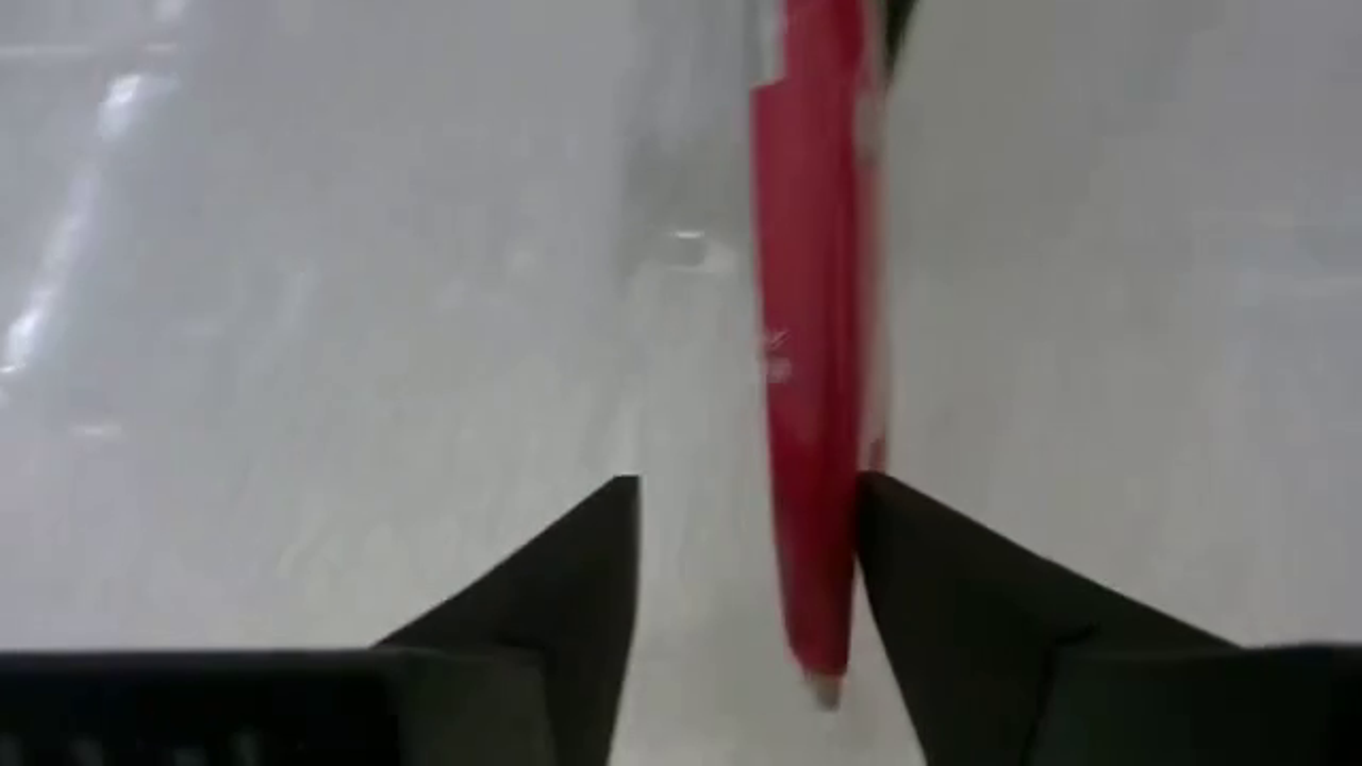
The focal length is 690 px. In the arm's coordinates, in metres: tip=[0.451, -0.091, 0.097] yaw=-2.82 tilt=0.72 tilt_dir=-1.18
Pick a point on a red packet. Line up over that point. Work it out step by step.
Red packet: at (820, 364)
Going straight down, the gripper lands at: (745, 577)
Offset right in the picture ~ 0.012 m
Offset up in the picture ~ 0.019 m
Picture right, in the arm's axes = (cos(yaw), sin(yaw)) = (cos(-2.82), sin(-2.82)) = (-0.949, -0.316)
Picture up, in the arm's axes = (-sin(yaw), cos(yaw)) = (0.316, -0.949)
Move = offset right * picture right + offset up * picture up = 0.012 * (-0.949, -0.316) + 0.019 * (0.316, -0.949) = (-0.005, -0.022) m
New position = tip + move = (0.451, -0.091) + (-0.005, -0.022) = (0.446, -0.113) m
Distance to move = sqrt((-0.005)**2 + (-0.022)**2) = 0.023 m
Lined up before moving (within 0.02 m)? 0.023 >= 0.02, so no
